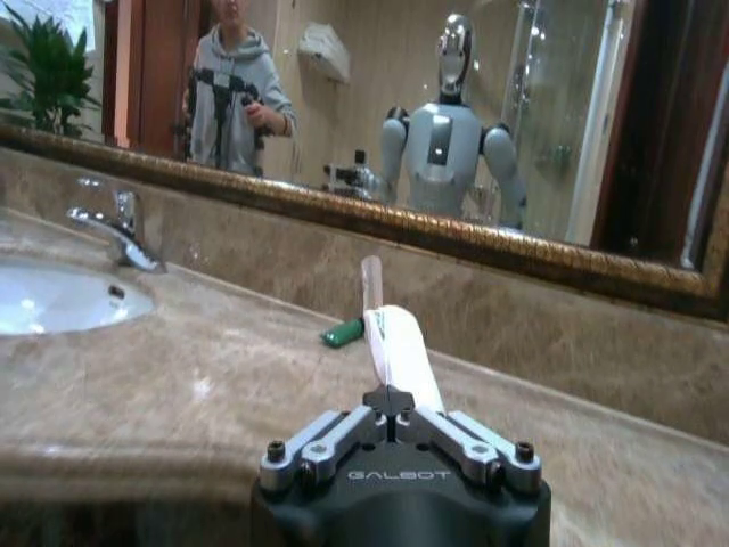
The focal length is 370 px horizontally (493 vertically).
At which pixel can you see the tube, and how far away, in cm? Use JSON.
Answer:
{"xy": [342, 333], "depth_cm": 60.8}

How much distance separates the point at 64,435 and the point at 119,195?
53.1 cm

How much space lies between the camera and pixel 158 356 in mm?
460

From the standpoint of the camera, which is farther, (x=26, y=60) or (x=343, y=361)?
(x=26, y=60)

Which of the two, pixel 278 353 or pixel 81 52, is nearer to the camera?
pixel 278 353

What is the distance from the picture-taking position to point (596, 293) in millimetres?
565

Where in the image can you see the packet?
(401, 348)

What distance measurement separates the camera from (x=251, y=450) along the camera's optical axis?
0.333 meters

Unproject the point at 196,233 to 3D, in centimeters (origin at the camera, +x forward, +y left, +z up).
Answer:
(81.5, 37.6, 7.9)

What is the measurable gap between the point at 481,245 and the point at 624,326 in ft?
0.747

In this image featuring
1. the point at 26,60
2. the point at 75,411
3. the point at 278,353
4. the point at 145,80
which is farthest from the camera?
the point at 145,80

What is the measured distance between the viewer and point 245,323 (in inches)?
24.27

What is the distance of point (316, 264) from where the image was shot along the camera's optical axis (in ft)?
2.370

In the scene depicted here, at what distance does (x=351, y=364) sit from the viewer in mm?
545

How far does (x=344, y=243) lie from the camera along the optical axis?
2.300 feet

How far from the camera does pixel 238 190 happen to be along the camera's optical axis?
0.771 meters

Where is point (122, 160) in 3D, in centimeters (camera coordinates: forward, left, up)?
(82.2, 54.5, 20.2)

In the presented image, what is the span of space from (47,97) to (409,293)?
1288 millimetres

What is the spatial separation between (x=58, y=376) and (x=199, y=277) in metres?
0.417
